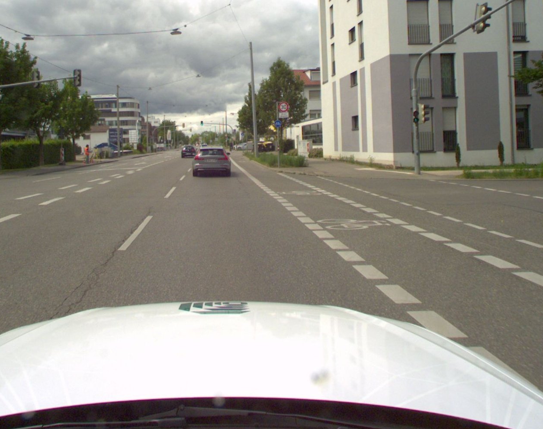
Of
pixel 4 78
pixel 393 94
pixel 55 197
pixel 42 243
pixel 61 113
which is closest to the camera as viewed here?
pixel 42 243

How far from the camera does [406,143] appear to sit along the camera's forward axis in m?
23.2

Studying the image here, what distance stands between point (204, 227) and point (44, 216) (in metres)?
3.79

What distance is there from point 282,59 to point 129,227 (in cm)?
2462

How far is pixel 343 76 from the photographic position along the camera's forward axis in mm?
29494

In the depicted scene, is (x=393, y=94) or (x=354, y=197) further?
(x=393, y=94)

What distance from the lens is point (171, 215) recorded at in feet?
29.3

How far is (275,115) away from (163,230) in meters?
21.9

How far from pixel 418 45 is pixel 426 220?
56.6 ft

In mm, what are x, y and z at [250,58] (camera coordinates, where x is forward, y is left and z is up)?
(38337, 2063, 14610)

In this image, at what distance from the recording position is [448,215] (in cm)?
918

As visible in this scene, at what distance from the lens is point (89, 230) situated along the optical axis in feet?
23.6

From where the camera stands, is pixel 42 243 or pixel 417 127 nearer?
pixel 42 243

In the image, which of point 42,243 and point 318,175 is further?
point 318,175

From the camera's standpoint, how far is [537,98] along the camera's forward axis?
24.0 metres

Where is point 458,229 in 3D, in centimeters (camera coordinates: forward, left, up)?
(779, -307, -19)

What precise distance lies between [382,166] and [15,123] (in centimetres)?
2558

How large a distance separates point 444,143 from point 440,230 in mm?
17482

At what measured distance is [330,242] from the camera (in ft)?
21.7

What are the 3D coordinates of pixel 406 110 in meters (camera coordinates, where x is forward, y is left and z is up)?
(22.96, -6.99, 5.50)

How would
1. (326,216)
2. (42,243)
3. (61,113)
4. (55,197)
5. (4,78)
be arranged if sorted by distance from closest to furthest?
(42,243) → (326,216) → (55,197) → (4,78) → (61,113)

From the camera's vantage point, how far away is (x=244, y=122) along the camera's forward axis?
47.0 metres

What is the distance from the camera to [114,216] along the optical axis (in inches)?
337
